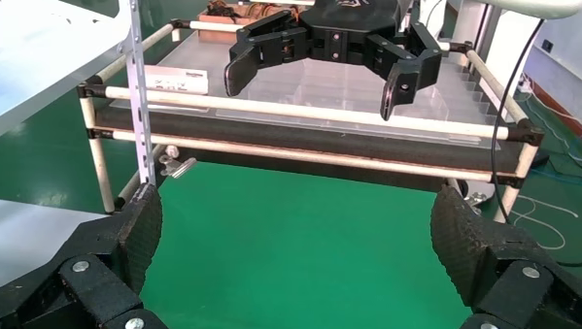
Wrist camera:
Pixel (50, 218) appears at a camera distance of 82.7 cm.
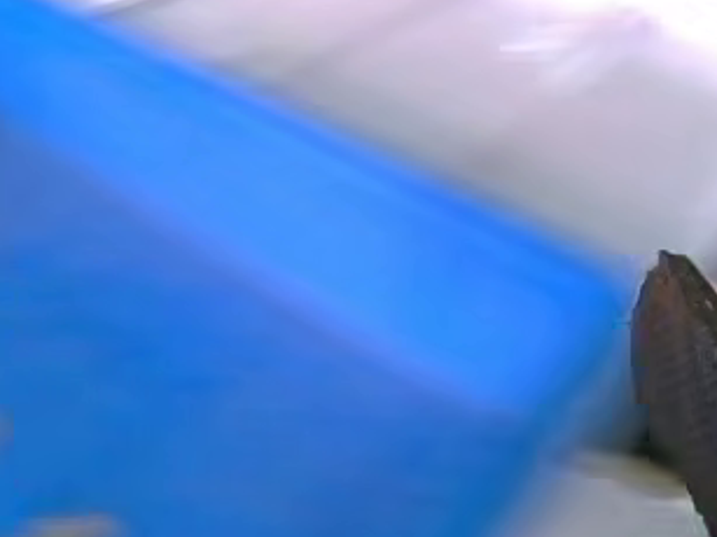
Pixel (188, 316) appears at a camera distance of 37.8 cm.
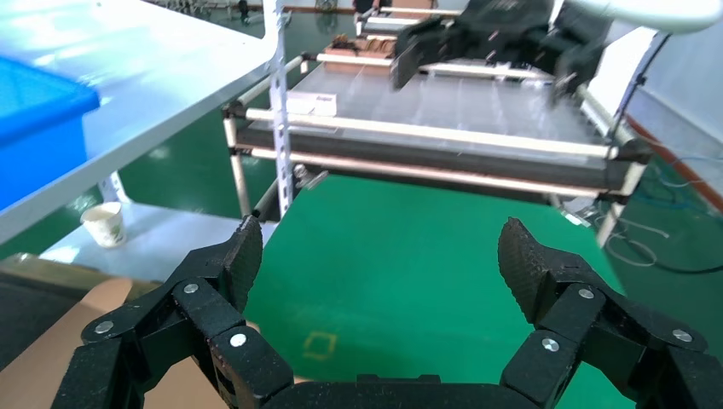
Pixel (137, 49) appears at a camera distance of 53.8 cm.
